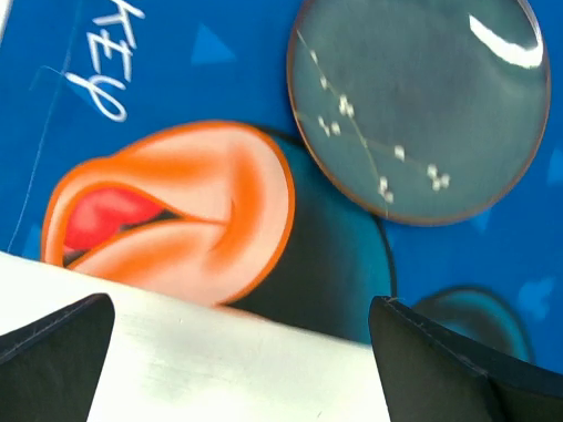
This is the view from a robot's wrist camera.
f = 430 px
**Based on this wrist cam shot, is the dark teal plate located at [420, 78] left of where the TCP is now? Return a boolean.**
False

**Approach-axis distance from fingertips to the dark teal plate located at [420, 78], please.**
9.6 inches

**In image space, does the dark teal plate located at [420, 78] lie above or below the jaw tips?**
Above

